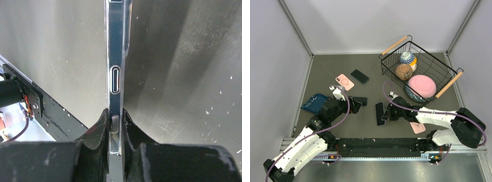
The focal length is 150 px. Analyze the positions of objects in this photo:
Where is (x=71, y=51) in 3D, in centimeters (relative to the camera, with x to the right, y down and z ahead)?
(-7.5, -6.2, 22.4)

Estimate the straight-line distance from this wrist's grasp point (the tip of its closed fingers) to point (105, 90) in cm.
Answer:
6.3

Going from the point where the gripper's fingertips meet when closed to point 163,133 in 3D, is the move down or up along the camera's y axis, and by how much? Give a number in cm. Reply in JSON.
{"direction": "down", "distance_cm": 2.7}

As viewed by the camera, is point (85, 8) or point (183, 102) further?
point (85, 8)

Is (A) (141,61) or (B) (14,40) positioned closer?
(A) (141,61)

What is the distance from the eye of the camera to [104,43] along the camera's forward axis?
0.180 metres

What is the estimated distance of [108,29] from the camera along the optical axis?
83 millimetres

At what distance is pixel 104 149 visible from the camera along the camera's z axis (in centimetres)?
7.5

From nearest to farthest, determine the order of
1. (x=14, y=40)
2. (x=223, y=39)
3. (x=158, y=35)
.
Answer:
(x=223, y=39)
(x=158, y=35)
(x=14, y=40)

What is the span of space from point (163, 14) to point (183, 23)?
0.020 metres

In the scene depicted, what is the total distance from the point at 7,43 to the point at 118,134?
0.410m

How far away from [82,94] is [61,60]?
0.068 metres

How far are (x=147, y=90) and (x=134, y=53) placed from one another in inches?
1.64

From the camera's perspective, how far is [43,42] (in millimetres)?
266

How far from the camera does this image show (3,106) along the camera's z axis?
35.2 centimetres

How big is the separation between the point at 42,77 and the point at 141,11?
0.837ft

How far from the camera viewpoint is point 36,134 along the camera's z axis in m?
0.450

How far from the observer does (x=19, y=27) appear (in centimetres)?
30.4

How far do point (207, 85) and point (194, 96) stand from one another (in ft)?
0.051

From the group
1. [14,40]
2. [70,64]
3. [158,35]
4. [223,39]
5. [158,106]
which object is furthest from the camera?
[14,40]

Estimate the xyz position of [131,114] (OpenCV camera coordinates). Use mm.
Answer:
(14, 29, 190)

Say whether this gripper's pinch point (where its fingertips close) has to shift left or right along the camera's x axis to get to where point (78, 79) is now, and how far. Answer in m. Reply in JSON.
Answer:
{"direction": "left", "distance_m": 0.063}

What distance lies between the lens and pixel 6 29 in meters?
0.347

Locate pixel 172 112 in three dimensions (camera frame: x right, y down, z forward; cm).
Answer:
(5.4, 2.1, 15.4)

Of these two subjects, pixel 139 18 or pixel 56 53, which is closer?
pixel 139 18

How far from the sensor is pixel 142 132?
0.089 meters

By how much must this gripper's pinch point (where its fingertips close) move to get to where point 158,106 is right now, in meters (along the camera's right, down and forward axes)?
(0.044, -0.005, 0.013)
